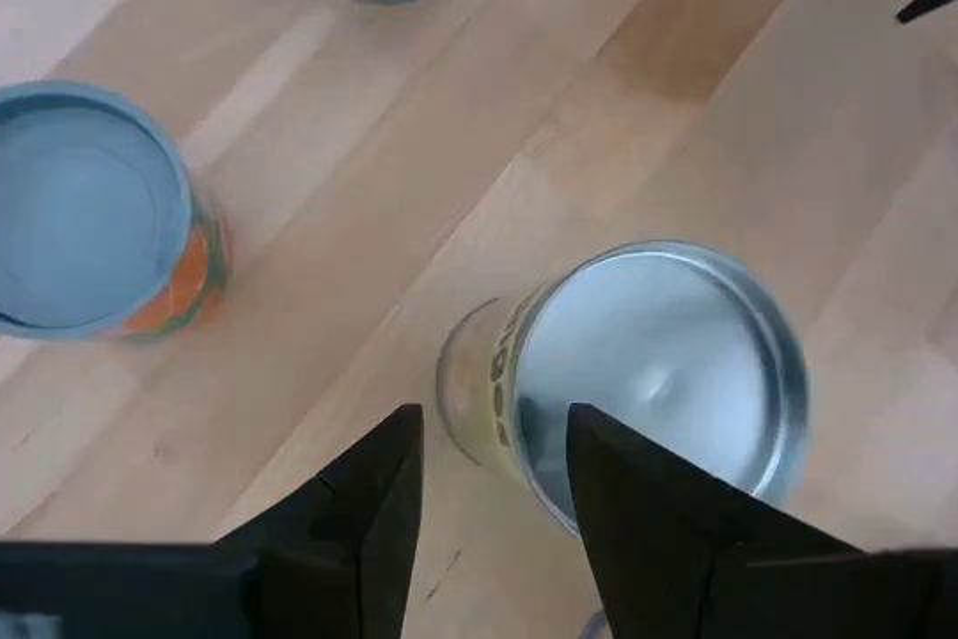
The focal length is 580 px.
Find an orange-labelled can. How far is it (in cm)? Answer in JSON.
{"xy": [54, 213], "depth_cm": 14.2}
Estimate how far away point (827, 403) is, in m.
0.234
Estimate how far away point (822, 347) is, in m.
0.236
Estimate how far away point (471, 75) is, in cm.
21.8
